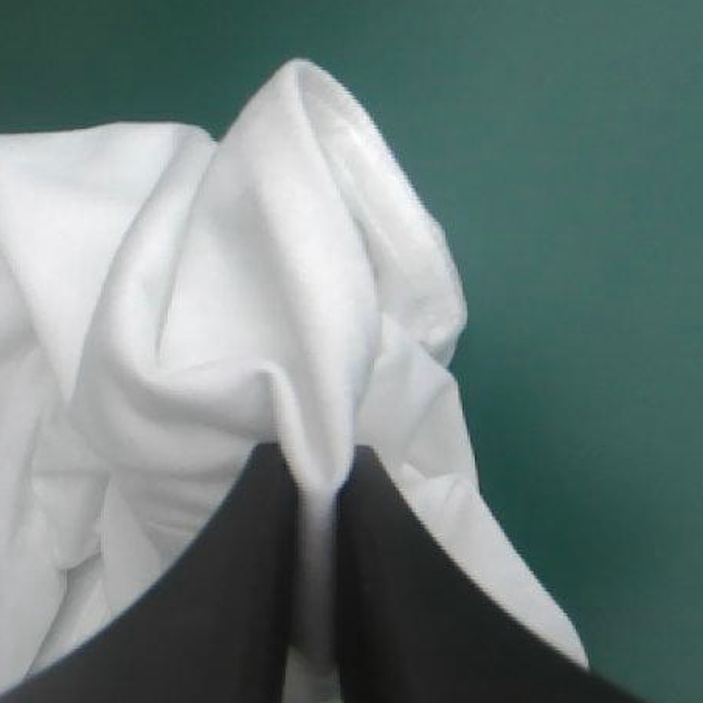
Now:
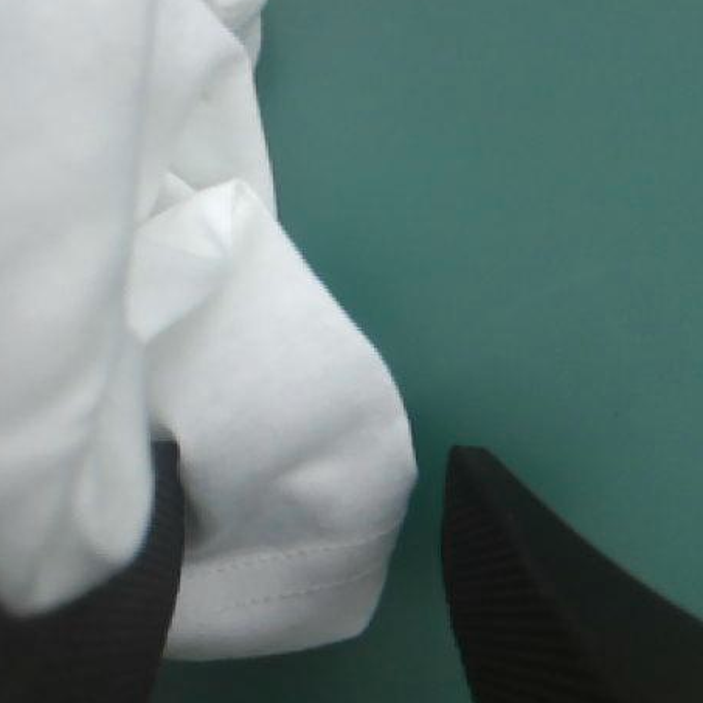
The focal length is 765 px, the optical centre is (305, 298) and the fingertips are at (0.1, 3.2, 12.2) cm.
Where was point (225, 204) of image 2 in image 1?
[448, 490]
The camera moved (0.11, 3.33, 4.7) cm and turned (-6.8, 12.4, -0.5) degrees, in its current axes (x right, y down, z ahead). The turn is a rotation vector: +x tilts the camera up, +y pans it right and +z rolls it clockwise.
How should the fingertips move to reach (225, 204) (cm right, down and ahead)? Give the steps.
Same point in image 1: (448, 490)
Lens distortion: small
Corrected for the turn = (448, 490) rotated by (6.8, -12.4, 0.5) degrees = (278, 394)
Parallax in y = 394 - 204 = 190 px
Pixels from centre = 394 - 298 = 96 px
Depth = (focal length × move down - pixels from centre × move ahead) / parallax = (765 × 3.33 - 96 × 4.7) / 190 = (2547.45 - 451.2) / 190 = 2096.25 / 190 = 11.0 cm
Right of the camera = (x - centre x) × depth / focal length = (225 - 305) × 11.0 / 765 = -1.2 cm
Down from the camera = (y - centre y) × depth / focal length = (204 - 298) × 11.0 / 765 = -1.4 cm
Offset = (right, down, depth) - fingertips = (-1.2, -1.4, 11.0) - (0.1, 3.2, 12.2) = (-1.3, -4.6, -1.2) cm
If I closed now, would that point be between the fingertips? no
